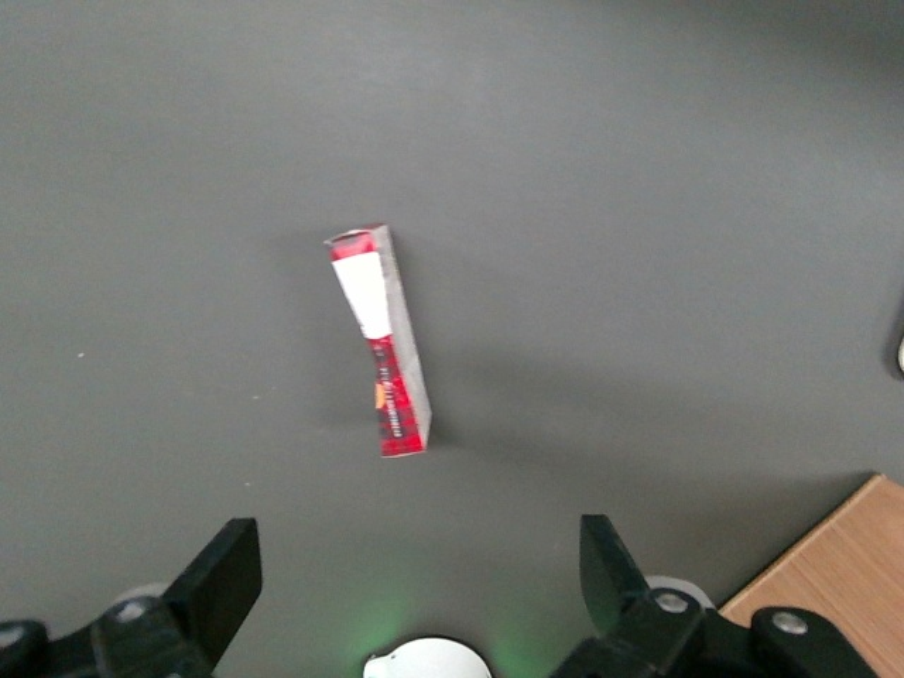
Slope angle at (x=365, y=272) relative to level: 9 degrees
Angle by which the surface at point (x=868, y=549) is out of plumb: 5 degrees
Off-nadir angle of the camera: 16 degrees
